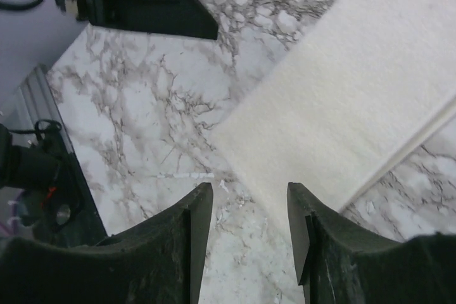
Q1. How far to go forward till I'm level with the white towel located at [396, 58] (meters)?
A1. 0.149 m

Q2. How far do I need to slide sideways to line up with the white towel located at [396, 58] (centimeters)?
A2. right 13.3 cm

